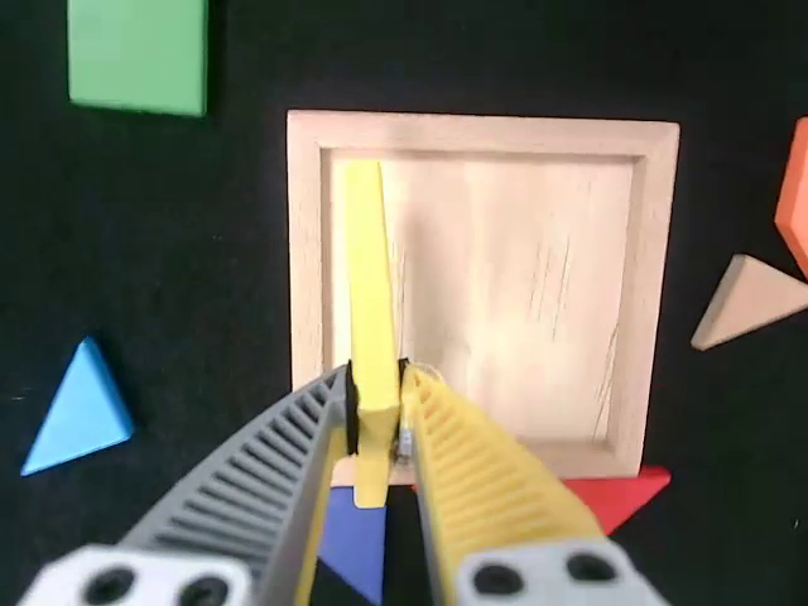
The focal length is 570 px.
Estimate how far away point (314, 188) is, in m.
0.172
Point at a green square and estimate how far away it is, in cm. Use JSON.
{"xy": [136, 56], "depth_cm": 15.8}
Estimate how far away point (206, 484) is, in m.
0.091
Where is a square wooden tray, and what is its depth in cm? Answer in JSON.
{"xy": [482, 124], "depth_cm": 17.2}
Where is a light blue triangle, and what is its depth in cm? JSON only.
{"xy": [80, 410], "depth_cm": 17.4}
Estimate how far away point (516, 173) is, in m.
0.179
